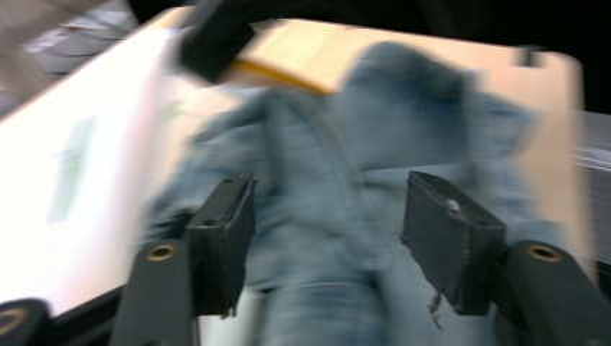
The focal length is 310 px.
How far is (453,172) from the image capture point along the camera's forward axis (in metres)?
0.25

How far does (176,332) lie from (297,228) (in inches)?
6.90

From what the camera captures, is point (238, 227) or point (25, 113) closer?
point (238, 227)

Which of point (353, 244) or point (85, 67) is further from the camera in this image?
point (85, 67)

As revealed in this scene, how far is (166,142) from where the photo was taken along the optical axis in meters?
0.33

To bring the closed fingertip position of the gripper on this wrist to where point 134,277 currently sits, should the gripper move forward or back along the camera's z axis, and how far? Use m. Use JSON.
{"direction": "back", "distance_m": 0.053}

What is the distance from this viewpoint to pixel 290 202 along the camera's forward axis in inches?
9.01

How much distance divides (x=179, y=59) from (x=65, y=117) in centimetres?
30.6

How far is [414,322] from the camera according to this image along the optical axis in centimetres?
19.3

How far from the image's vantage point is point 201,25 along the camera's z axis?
0.14 m

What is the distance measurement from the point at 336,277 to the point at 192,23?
16.7 cm

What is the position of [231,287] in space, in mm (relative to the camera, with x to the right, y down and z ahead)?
(-18, 28, 76)

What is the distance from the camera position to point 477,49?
386 millimetres

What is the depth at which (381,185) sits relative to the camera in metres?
0.26

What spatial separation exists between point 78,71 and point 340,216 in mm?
427

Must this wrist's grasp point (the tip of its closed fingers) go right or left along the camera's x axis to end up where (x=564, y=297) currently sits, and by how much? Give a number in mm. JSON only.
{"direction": "right", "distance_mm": 34}

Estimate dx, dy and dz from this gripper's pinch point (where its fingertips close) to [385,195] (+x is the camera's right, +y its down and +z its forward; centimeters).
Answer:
(5.4, 1.0, 13.7)

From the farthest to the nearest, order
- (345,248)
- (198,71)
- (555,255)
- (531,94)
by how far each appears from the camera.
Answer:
1. (531,94)
2. (345,248)
3. (198,71)
4. (555,255)

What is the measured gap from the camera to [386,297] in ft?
0.66

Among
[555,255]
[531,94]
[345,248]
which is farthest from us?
[531,94]

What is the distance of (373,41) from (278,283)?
0.35m

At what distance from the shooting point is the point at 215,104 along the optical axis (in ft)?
1.17

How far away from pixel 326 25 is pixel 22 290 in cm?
45.4

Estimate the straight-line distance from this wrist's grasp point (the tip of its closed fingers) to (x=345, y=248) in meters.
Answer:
0.11

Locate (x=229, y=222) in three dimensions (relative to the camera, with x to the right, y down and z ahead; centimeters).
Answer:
(-1.8, 1.2, 7.4)

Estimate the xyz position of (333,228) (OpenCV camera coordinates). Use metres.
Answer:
(0.019, 0.038, 0.218)

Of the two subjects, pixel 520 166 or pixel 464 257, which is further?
pixel 520 166
